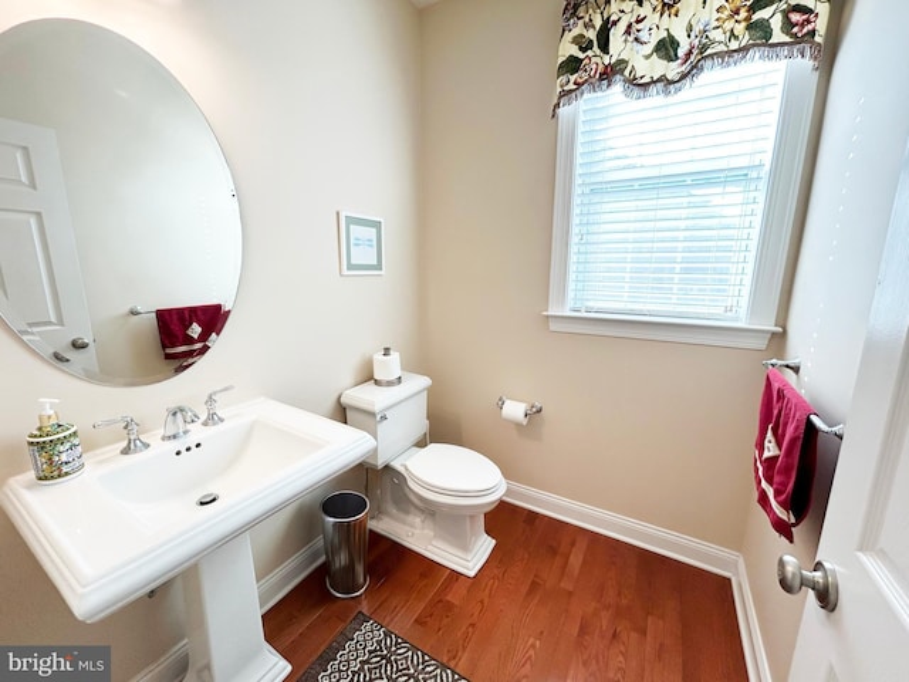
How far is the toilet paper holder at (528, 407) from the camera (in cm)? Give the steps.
Edges: (496, 402), (542, 411)
Real span ≈ 24.4 cm
Apparent span = √((542 − 496)² + (411 − 402)²) = 47 px
Focal length ≈ 380 px
Distance from the camera = focal length × real span / apparent span = 380 × 24.4 / 47 = 197.3 cm
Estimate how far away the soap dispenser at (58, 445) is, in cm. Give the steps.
Edges: (44, 398), (62, 480)
Real span ≈ 19.4 cm
Apparent span = √((62 − 44)² + (480 − 398)²) = 84 px
Distance from the camera = focal length × real span / apparent span = 380 × 19.4 / 84 = 87.8 cm
